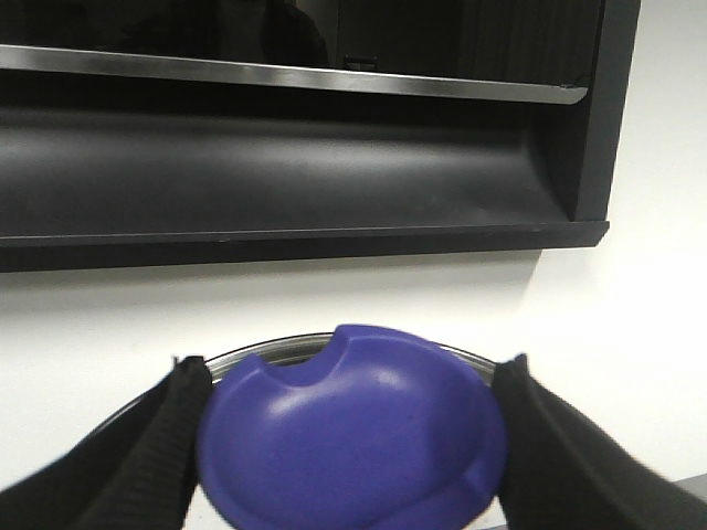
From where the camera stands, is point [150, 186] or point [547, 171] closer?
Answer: point [150, 186]
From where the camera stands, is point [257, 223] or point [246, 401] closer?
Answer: point [246, 401]
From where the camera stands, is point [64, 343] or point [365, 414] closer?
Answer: point [365, 414]
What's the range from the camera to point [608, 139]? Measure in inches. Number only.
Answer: 18.2
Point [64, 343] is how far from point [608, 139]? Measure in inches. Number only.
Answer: 18.2
